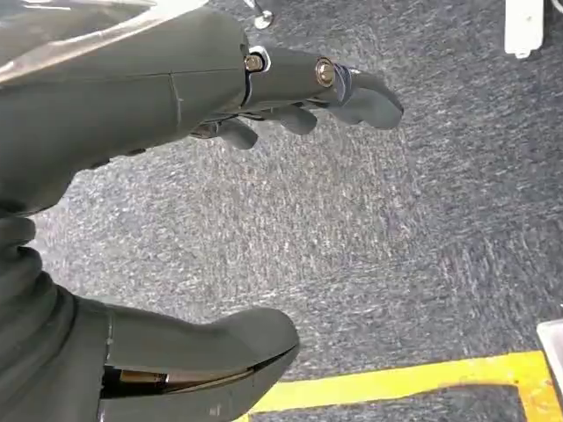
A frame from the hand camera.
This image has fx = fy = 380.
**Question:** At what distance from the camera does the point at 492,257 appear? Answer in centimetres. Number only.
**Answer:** 56.8

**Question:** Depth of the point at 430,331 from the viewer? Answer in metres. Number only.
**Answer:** 0.583

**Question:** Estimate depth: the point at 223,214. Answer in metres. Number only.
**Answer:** 0.838

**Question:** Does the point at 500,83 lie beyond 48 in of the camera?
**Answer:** no

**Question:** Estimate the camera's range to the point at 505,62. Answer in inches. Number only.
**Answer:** 24.9

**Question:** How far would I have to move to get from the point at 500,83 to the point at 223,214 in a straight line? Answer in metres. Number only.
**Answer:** 0.588

